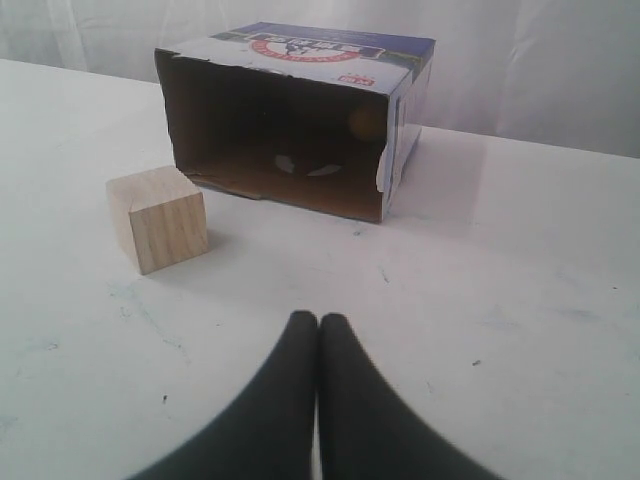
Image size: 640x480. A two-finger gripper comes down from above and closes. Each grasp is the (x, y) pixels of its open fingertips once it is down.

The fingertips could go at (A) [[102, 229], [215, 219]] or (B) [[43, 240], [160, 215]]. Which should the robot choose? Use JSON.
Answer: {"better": "A", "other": "finger_hits_object"}

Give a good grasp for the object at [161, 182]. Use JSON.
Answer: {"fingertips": [[101, 231], [208, 207]]}

